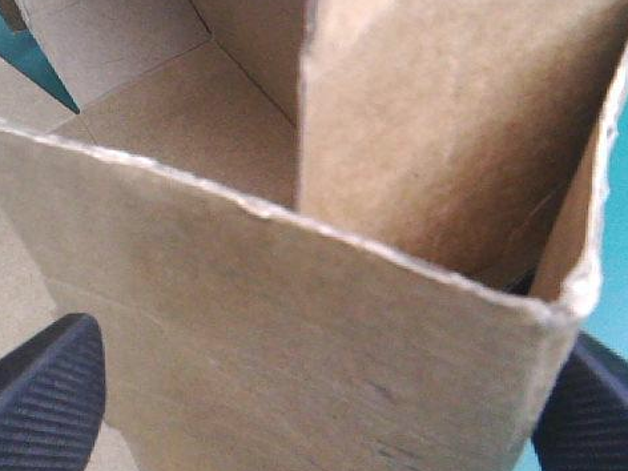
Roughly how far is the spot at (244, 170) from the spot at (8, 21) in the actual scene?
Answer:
Approx. 244 mm.
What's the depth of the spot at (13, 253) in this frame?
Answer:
Approx. 344 mm.
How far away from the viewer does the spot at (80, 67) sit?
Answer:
Approx. 402 mm.
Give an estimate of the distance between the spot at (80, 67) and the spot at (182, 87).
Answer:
Approx. 72 mm.
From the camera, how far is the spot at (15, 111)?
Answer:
Approx. 401 mm.
